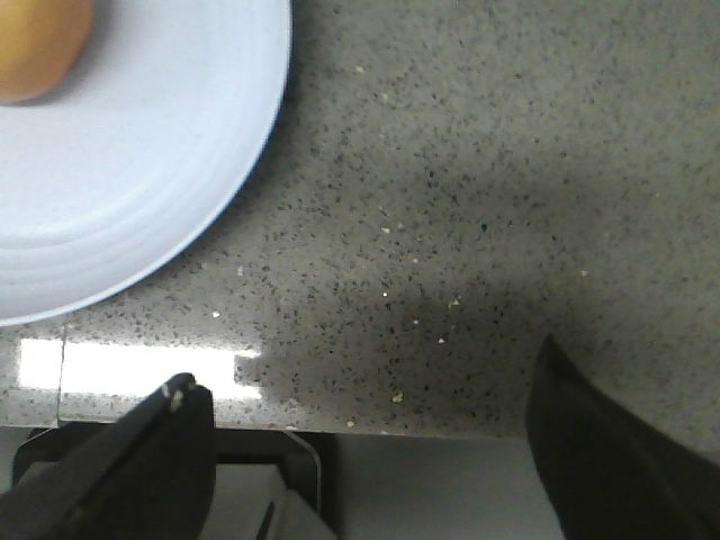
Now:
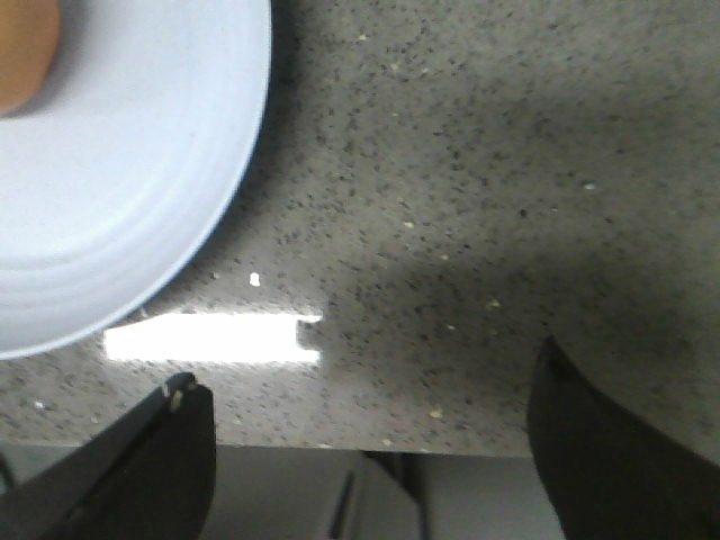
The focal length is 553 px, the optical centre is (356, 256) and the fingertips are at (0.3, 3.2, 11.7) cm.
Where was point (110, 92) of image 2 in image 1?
[124, 93]
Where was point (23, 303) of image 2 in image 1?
[5, 279]
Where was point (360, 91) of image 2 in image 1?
[353, 113]
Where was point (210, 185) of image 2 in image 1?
[213, 181]
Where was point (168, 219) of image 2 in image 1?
[165, 210]
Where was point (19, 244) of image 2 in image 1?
[11, 224]
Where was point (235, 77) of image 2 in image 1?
[247, 89]
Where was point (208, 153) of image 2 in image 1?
[212, 153]
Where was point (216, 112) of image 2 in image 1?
[224, 118]
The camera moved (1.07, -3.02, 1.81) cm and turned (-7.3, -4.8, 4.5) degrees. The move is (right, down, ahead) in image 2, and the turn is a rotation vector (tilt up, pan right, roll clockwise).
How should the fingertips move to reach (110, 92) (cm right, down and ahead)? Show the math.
Same point in image 1: (124, 93)
Lens distortion: small
Corrected for the turn = (124, 93) rotated by (7.3, 4.8, -4.5) degrees = (153, 37)
Disparity in y = 37 - 92 = -55 px
Pixels from centre = 37 - 256 = -219 px
Depth = (focal length * move down - pixels from centre * move ahead) / disparity = (553 * (-3.02) - (-219) * 1.81) / (-55) = (-1670.06 - (-396.39)) / (-55) = -1273.67 / (-55) = 23.2 cm
Right of the camera = (x - centre x) * depth / focal length = (110 - 356) * 23.2 / 553 = -10.3 cm
Down from the camera = (y - centre y) * depth / focal length = (92 - 256) * 23.2 / 553 = -6.9 cm
Offset = (right, down, depth) - fingertips = (-10.3, -6.9, 23.2) - (0.3, 3.2, 11.7) = (-10.6, -10.1, 11.5) cm
If I closed now, would that point be between the fingertips? no
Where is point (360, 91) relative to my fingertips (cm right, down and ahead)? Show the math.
Same point in image 1: (353, 113)
Lens distortion: small
Corrected for the turn = (353, 113) rotated by (7.3, 4.8, -4.5) degrees = (386, 33)
Disparity in y = 33 - 91 = -58 px
Pixels from centre = 33 - 256 = -223 px
Depth = (focal length * move down - pixels from centre * move ahead) / disparity = (553 * (-3.02) - (-223) * 1.81) / (-58) = (-1670.06 - (-403.63)) / (-58) = -1266.43 / (-58) = 21.8 cm
Right of the camera = (x - centre x) * depth / focal length = (360 - 356) * 21.8 / 553 = 0.2 cm
Down from the camera = (y - centre y) * depth / focal length = (91 - 256) * 21.8 / 553 = -6.5 cm
Offset = (right, down, depth) - fingertips = (0.2, -6.5, 21.8) - (0.3, 3.2, 11.7) = (-0.1, -9.7, 10.1) cm
If I closed now, would that point be between the fingertips? no
